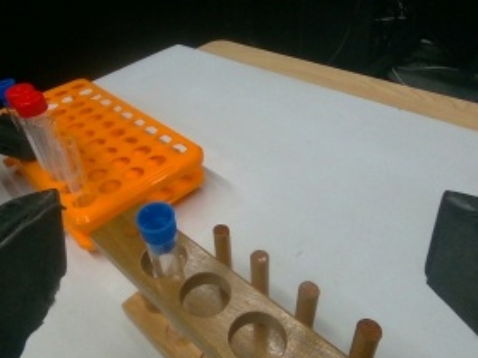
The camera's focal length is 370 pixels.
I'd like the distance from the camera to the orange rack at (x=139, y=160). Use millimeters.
about 318 mm
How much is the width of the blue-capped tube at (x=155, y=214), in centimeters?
about 1.3 cm
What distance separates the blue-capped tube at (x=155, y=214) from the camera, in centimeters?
about 16.0 cm
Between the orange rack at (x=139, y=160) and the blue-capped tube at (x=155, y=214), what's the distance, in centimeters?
about 16.5 cm
